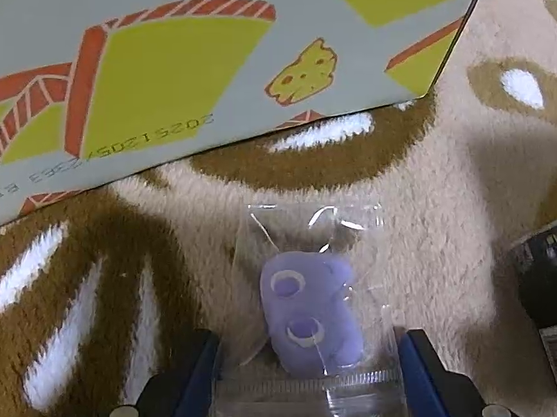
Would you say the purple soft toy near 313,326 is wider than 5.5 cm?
No
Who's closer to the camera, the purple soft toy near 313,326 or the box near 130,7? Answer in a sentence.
The box is nearer the lens.
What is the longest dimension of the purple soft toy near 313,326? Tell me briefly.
Around 4.0 cm long.
